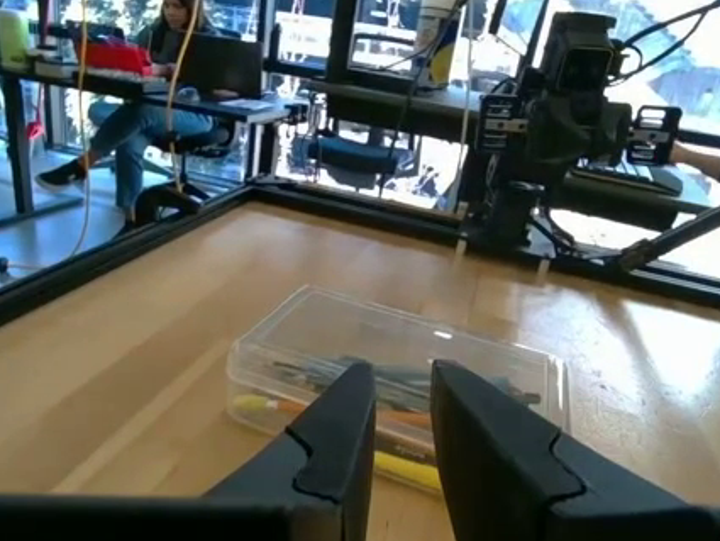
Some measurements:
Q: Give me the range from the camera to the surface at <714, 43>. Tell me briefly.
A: 2.79 m or so.
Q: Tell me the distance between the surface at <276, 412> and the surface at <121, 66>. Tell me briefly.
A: About 2.19 m, straight-line.
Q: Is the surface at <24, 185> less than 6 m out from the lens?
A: yep
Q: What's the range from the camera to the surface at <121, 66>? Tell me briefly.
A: About 2.12 m.
